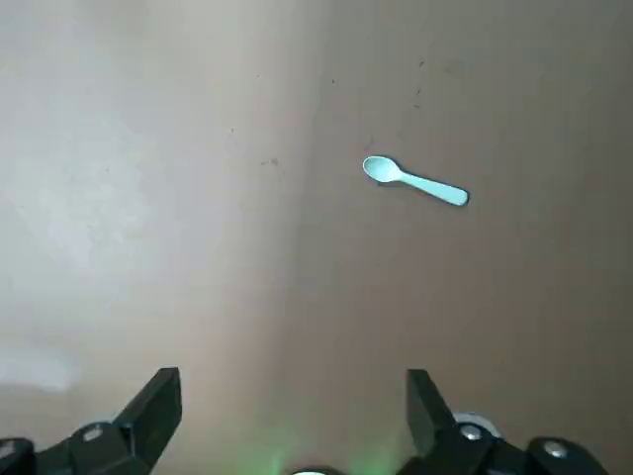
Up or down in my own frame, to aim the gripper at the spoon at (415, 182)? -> up
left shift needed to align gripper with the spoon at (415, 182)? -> No.
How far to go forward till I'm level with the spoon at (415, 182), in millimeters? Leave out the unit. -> 401
